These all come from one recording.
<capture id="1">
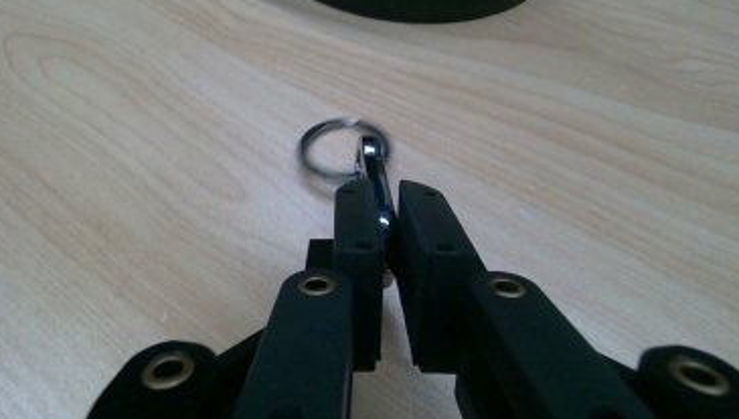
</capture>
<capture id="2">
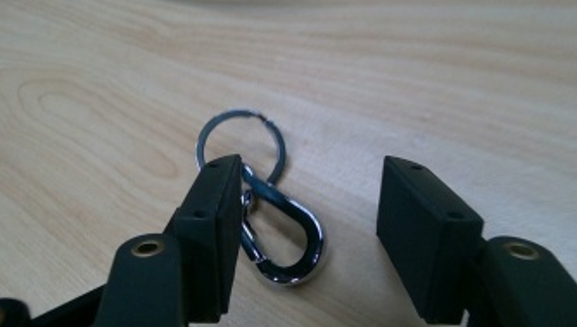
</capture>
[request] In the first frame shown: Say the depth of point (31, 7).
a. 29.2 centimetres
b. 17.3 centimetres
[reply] b. 17.3 centimetres
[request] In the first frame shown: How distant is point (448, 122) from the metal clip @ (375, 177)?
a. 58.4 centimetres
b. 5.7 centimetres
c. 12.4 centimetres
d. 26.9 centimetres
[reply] b. 5.7 centimetres
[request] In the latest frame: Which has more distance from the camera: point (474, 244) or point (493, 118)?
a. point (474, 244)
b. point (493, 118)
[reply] b. point (493, 118)
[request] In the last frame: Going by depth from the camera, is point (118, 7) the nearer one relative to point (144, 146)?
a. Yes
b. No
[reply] b. No
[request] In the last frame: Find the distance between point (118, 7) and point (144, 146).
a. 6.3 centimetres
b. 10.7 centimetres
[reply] b. 10.7 centimetres
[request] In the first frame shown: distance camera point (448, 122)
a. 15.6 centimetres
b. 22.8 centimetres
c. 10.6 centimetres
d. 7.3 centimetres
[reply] a. 15.6 centimetres
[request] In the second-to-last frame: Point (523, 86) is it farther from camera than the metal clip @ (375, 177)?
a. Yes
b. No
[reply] a. Yes
